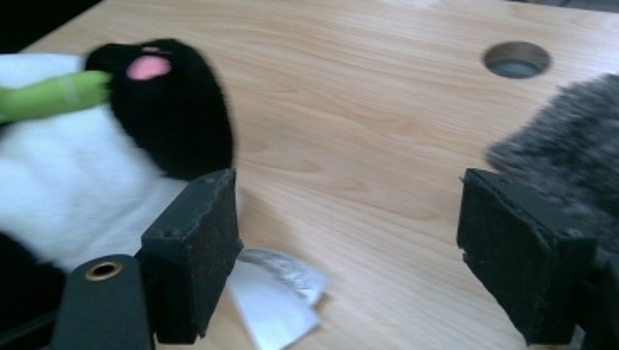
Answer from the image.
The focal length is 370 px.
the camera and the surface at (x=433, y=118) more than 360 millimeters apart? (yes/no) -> no
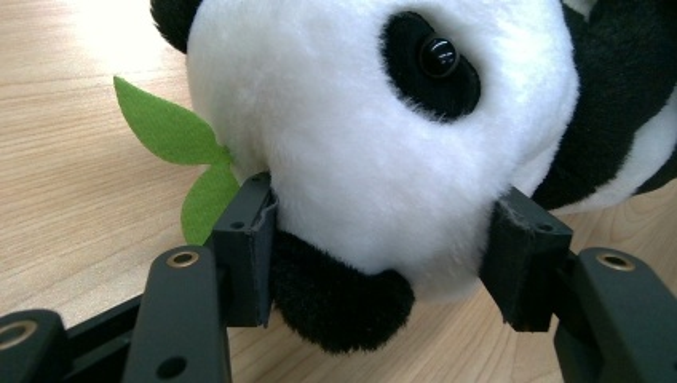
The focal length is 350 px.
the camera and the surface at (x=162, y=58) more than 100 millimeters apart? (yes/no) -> yes
